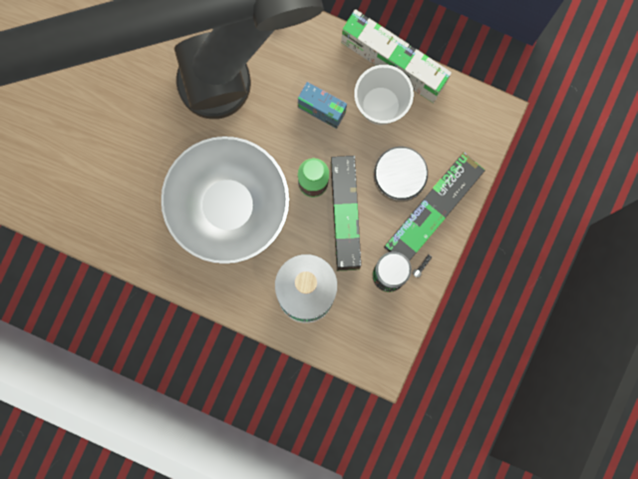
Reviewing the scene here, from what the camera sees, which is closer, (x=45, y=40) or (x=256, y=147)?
(x=45, y=40)

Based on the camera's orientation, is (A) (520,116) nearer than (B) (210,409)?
Yes

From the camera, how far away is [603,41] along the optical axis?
10.801 ft

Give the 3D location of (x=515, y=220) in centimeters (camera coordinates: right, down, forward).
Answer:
(42.7, -4.2, 325.4)

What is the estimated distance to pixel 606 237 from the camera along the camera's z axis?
2.95 meters

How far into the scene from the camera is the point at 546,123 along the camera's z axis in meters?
3.27

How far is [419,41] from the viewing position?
328.9cm

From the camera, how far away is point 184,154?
2.30 m

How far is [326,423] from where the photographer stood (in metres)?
3.21

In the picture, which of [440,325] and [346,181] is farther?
[440,325]

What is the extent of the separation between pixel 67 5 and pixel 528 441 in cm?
115.3

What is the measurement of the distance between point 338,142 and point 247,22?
17.58 inches

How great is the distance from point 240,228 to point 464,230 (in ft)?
1.16

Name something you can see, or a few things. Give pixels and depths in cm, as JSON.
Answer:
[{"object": "box", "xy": [435, 207], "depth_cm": 233.3}]

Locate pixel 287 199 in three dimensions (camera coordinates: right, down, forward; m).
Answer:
(-0.048, -0.062, 2.297)

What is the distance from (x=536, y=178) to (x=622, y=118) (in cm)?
23.0

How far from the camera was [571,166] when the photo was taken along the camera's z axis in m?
3.27

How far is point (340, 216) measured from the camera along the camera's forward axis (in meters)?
2.28
